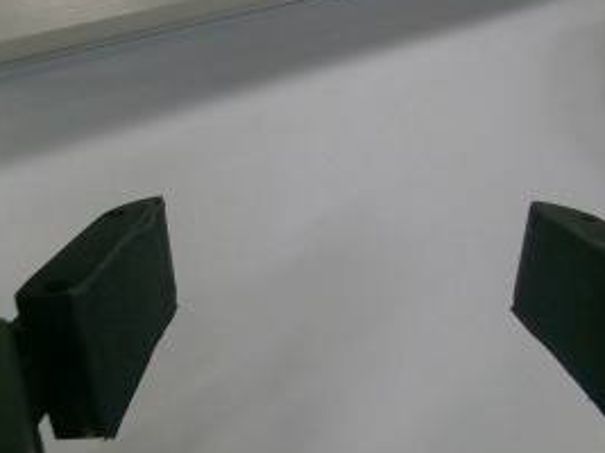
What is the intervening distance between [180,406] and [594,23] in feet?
1.105

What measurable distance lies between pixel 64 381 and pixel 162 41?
189 mm

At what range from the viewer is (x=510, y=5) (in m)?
0.304

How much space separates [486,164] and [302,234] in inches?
4.00

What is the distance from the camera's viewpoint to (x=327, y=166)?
0.691ft

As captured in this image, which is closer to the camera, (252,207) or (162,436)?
(162,436)

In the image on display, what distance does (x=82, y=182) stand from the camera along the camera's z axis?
0.182m

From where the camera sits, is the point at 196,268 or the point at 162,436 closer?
the point at 162,436

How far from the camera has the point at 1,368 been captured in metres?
0.063

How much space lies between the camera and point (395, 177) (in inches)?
8.48

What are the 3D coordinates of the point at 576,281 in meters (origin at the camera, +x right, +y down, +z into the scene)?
(0.051, 0.010, 0.089)

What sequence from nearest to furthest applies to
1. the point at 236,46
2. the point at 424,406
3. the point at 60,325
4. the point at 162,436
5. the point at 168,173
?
the point at 60,325 < the point at 162,436 < the point at 424,406 < the point at 168,173 < the point at 236,46

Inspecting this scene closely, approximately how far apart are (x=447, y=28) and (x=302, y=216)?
160 millimetres

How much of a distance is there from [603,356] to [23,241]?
16.9cm

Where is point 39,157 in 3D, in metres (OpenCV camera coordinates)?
(-0.097, -0.025, 0.184)

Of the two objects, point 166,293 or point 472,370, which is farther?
point 472,370

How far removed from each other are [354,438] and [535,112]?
0.648ft

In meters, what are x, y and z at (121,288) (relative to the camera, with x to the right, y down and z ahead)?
(-0.030, 0.010, 0.083)

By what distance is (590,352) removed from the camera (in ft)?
0.283

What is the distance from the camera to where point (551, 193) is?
0.759 ft

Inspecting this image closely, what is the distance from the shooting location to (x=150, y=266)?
94 millimetres

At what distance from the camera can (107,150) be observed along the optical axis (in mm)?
191

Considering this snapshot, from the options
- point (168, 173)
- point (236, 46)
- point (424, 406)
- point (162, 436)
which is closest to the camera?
point (162, 436)
